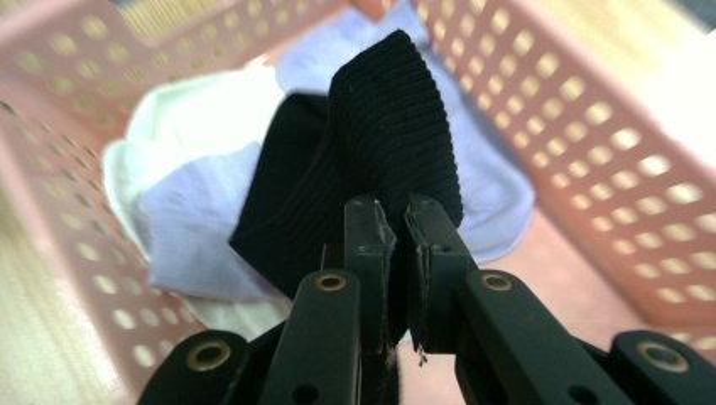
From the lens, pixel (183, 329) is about 0.162 m away.
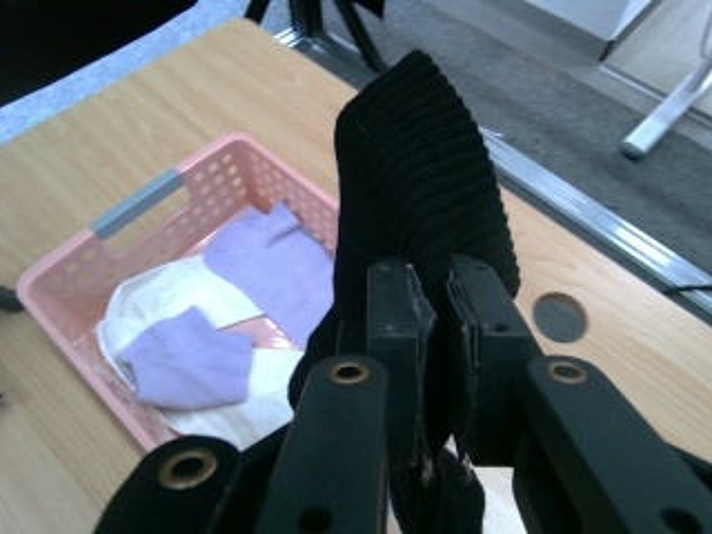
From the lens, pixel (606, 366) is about 0.396 m away.
